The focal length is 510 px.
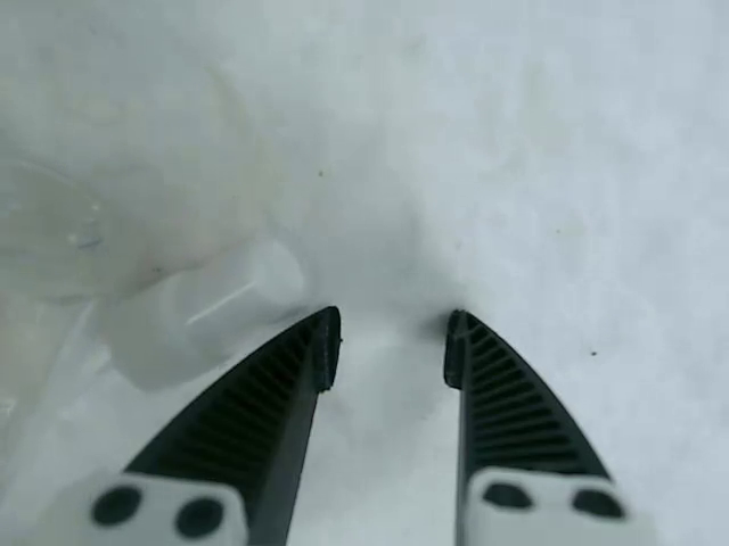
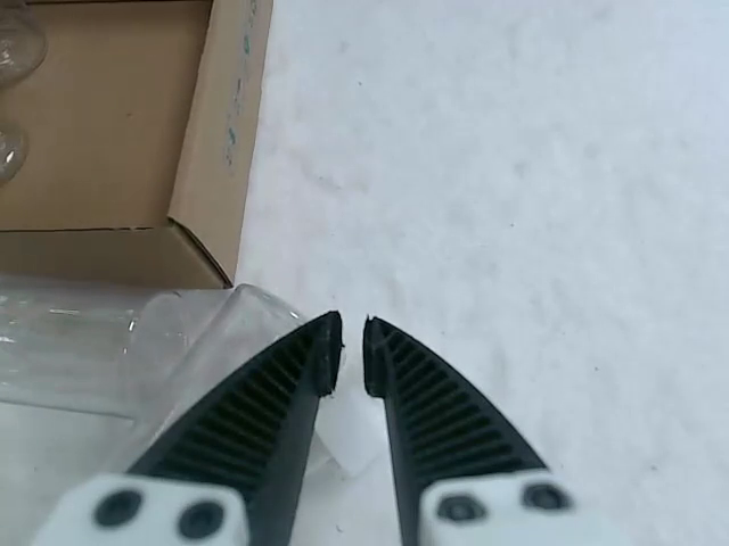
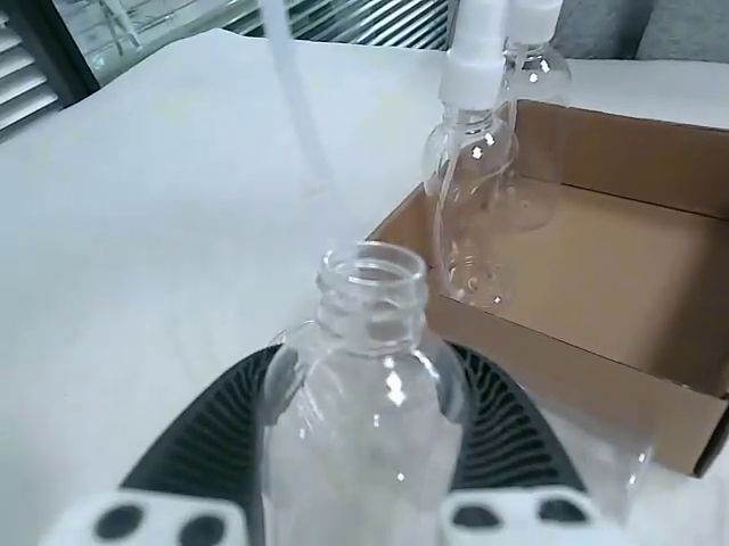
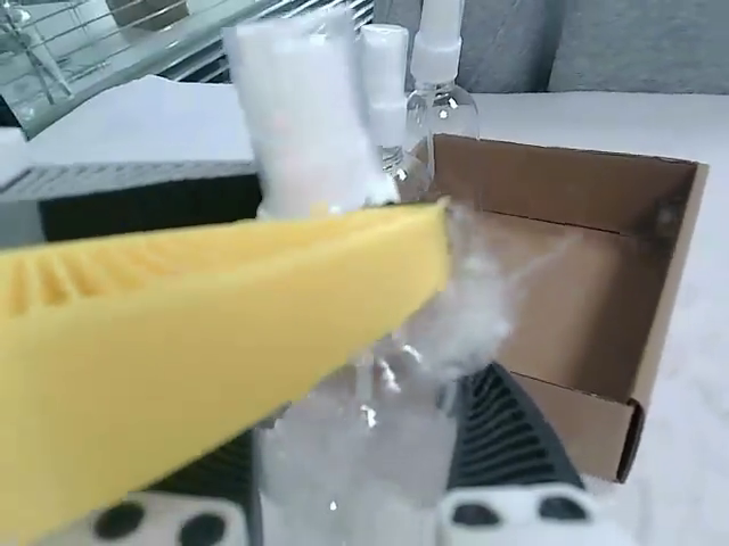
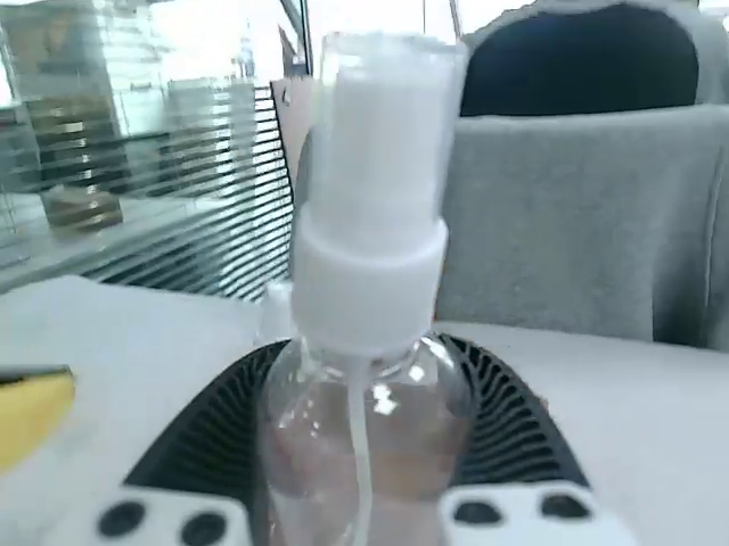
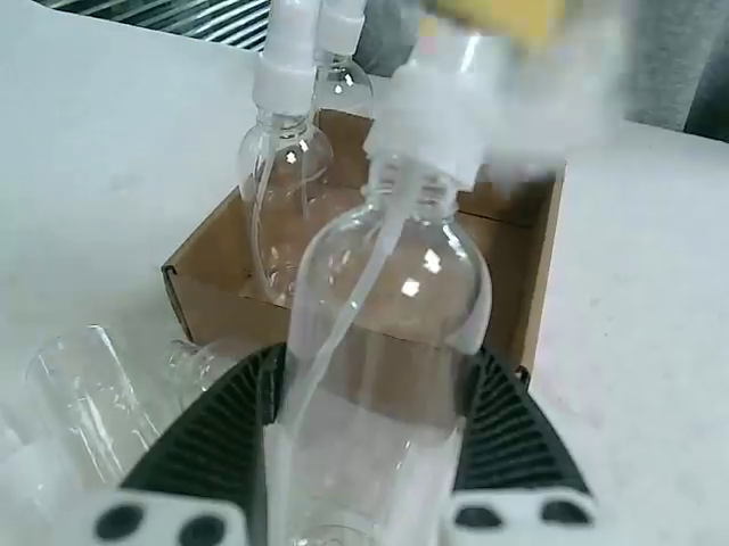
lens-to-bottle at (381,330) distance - 4.4in
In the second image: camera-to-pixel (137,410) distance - 7.6in
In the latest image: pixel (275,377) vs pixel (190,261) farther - Pixel (190,261)
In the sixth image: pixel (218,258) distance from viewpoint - 11.3in
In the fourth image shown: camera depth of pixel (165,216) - 5.3in
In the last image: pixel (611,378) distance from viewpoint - 10.8in
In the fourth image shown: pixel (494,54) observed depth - 17.7in
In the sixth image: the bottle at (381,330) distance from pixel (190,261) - 7.2in
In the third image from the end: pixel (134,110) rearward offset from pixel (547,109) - 8.1in
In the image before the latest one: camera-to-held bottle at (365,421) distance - 3.6in
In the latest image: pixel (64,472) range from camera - 8.9in
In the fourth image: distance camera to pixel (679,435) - 8.6in
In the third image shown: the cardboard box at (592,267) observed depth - 10.7in
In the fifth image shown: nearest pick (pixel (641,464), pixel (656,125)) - Pixel (641,464)
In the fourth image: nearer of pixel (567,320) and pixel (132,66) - Pixel (567,320)
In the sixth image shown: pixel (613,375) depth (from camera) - 10.8in
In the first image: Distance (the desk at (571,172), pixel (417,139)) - 1.6in
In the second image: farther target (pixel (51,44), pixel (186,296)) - Pixel (51,44)
